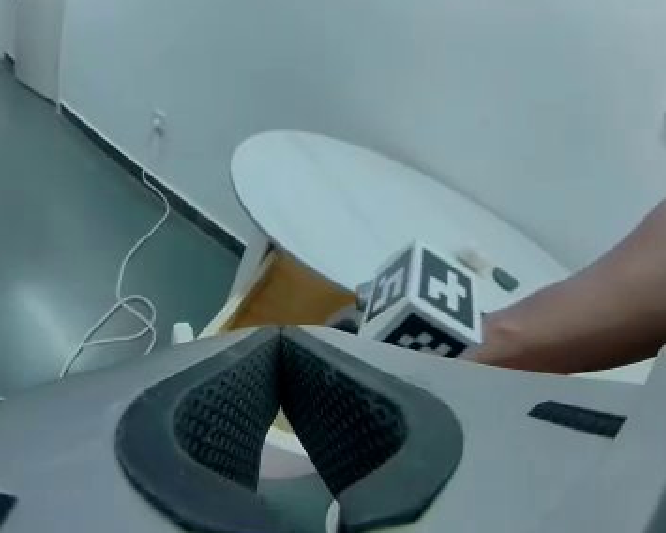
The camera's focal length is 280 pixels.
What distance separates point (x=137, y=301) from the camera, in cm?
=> 91.2 centimetres
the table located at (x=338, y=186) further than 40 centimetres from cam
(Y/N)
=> Y
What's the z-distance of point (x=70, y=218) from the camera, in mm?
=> 934 millimetres
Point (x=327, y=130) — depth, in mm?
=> 852 millimetres
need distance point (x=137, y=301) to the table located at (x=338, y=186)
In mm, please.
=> 874 millimetres
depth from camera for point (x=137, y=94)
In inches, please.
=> 39.2 inches
